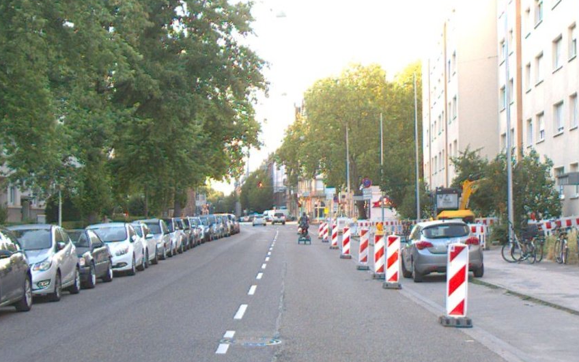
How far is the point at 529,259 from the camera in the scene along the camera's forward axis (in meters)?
33.7

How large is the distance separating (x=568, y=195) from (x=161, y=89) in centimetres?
2036

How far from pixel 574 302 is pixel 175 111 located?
43005mm

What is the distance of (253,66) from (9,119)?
26469mm

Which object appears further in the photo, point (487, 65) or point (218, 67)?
point (487, 65)

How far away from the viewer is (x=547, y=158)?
46986 mm

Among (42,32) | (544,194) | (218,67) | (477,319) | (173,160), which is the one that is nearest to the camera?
(477,319)

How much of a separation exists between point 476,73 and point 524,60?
11.8 metres

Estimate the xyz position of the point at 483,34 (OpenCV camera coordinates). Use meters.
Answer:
(12.41, -8.92, 70.36)

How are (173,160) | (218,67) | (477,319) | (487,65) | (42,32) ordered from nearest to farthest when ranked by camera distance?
(477,319), (42,32), (218,67), (487,65), (173,160)

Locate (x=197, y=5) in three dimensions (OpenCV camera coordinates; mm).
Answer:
(-4501, -8224, 54624)

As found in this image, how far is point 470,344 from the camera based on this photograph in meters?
13.7

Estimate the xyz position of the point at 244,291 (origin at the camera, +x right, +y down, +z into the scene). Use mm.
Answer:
(-971, 2270, 23767)

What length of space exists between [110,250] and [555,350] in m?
17.8

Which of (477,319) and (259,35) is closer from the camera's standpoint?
(477,319)

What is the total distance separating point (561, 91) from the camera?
48056mm

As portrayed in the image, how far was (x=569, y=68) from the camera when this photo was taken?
46.2 metres

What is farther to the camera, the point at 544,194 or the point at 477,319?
the point at 544,194

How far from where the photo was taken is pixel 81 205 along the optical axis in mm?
55217

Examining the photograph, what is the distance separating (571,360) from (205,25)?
1729 inches

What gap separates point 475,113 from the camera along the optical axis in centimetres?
7024

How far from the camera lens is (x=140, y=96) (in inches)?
2242

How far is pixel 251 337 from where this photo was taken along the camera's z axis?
1422 centimetres
